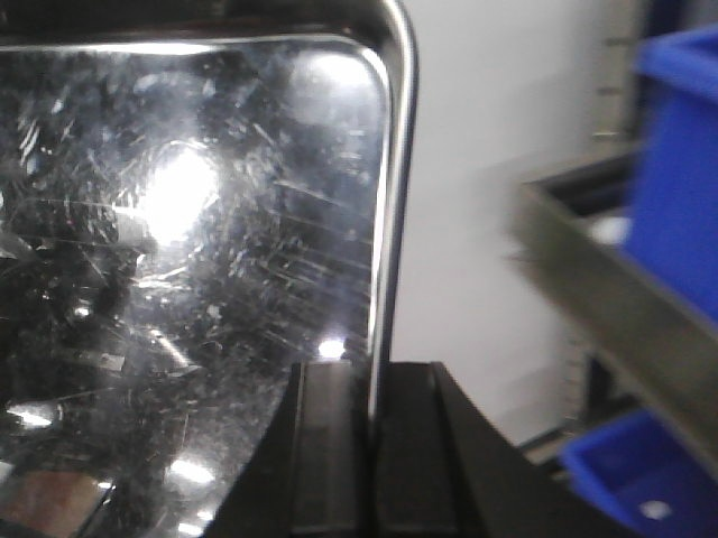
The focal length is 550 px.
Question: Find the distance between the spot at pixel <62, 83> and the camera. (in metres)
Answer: Somewhere near 0.17 m.

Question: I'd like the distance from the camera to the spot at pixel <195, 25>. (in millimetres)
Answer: The depth is 164 mm.

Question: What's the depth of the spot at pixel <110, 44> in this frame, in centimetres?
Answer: Close to 17 cm.

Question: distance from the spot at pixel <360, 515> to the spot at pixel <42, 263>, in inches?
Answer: About 6 in, straight-line.

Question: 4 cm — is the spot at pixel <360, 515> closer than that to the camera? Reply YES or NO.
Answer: NO

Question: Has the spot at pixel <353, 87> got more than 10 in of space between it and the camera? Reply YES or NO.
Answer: NO

